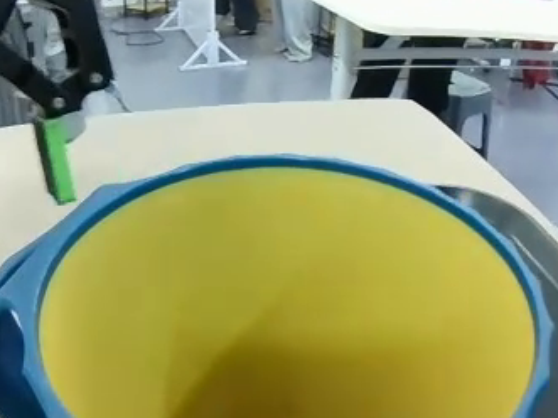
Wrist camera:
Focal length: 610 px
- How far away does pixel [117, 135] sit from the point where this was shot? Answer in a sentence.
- I'd say 0.501 m.
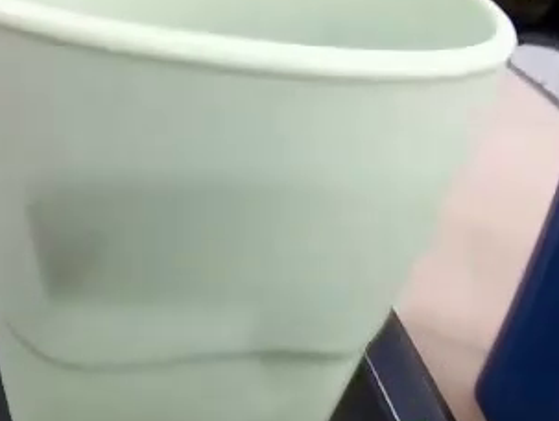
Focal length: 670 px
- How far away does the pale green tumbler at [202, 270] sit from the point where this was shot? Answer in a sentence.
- I'd say 0.076 m.
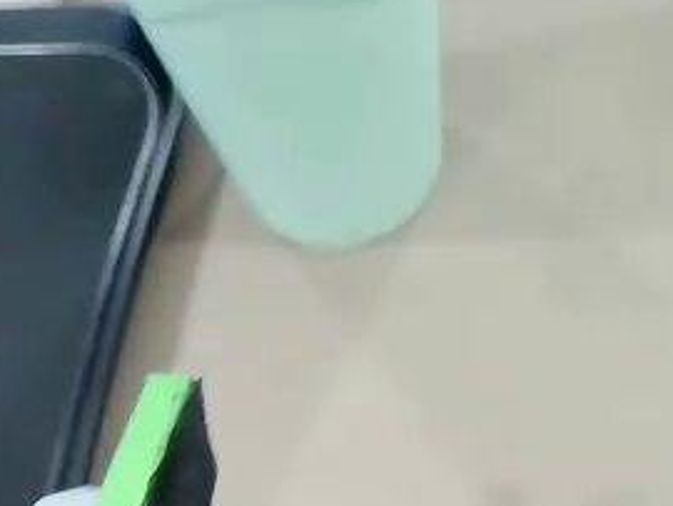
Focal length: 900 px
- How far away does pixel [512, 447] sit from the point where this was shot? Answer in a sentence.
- I'd say 0.238 m.
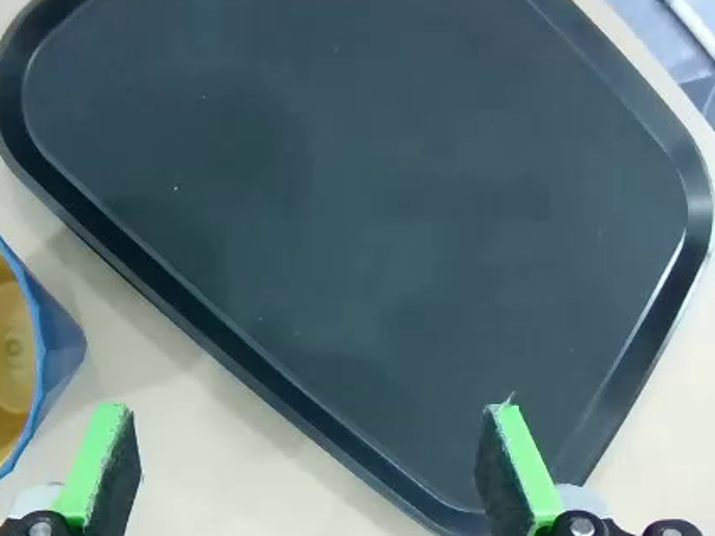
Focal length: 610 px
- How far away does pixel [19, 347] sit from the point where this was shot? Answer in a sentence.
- I'd say 0.226 m.
